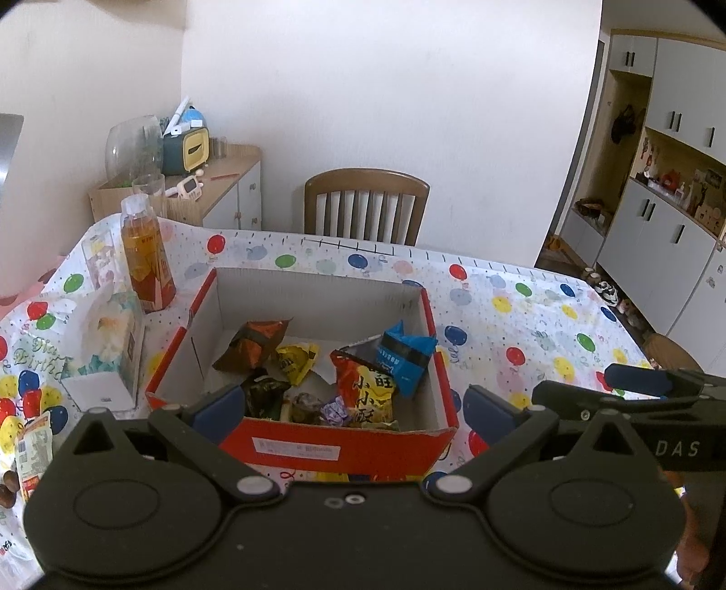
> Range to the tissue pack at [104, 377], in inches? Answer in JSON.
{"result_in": 11.3}
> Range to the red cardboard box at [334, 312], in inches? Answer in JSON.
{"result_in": 17.5}
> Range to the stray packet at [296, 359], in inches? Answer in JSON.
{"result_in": 15.7}
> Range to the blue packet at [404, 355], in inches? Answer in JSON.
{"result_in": 13.8}
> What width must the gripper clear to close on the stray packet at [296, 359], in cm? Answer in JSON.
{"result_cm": 4.3}
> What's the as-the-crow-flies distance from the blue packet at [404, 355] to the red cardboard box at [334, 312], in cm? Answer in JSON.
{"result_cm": 13.1}
